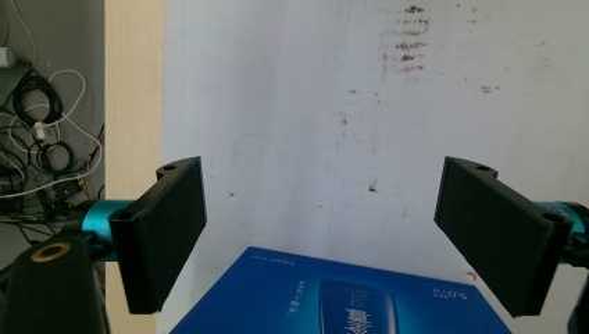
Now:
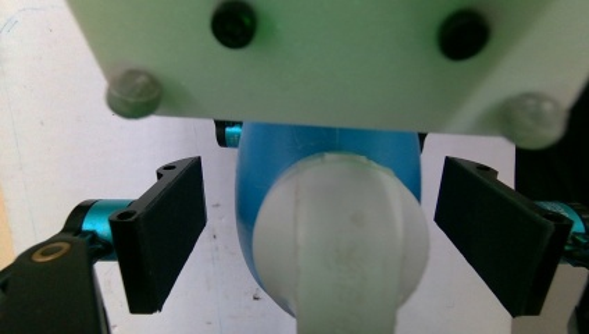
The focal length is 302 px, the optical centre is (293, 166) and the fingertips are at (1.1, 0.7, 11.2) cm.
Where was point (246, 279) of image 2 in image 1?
[367, 168]
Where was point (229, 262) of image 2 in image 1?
[354, 149]
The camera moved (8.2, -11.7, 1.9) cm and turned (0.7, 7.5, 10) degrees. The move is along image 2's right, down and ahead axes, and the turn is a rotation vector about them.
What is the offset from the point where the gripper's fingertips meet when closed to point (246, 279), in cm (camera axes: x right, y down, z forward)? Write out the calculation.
Match in image 1: (367, 168)
Lens distortion: small
With the camera's turn undone = (367, 168) rotated by (-0.7, -7.5, -10) degrees = (326, 162)
Disparity in y = 162 − 279 = -117 px
Pixels from centre = 162 − 166 = -4 px
Depth = (focal length × move down − pixels from centre × move ahead) / disparity = (302 × (-11.7) − (-4) × 1.9) / (-117) = (-3533.4 − (-7.6)) / (-117) = -3525.8 / (-117) = 30.1 cm
Right of the camera = (x − centre x) × depth / focal length = (246 − 293) × 30.1 / 302 = -4.7 cm
Down from the camera = (y − centre y) × depth / focal length = (279 − 166) × 30.1 / 302 = 11.3 cm
From the fingertips = (right, down, depth) − fingertips = (-4.7, 11.3, 30.1) − (1.1, 0.7, 11.2) = (-5.8, 10.6, 18.9) cm
Between the fingers? no
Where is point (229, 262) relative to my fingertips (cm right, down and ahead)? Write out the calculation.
Match in image 1: (354, 149)
Lens distortion: small
With the camera's turn undone = (354, 149) rotated by (-0.7, -7.5, -10) degrees = (310, 146)
Disparity in y = 146 − 262 = -116 px
Pixels from centre = 146 − 166 = -20 px
Depth = (focal length × move down − pixels from centre × move ahead) / disparity = (302 × (-11.7) − (-20) × 1.9) / (-116) = (-3533.4 − (-38)) / (-116) = -3495.4 / (-116) = 30.1 cm
Right of the camera = (x − centre x) × depth / focal length = (229 − 293) × 30.1 / 302 = -6.4 cm
Down from the camera = (y − centre y) × depth / focal length = (262 − 166) × 30.1 / 302 = 9.6 cm
From the fingertips = (right, down, depth) − fingertips = (-6.4, 9.6, 30.1) − (1.1, 0.7, 11.2) = (-7.5, 8.9, 18.9) cm
Between the fingers? no
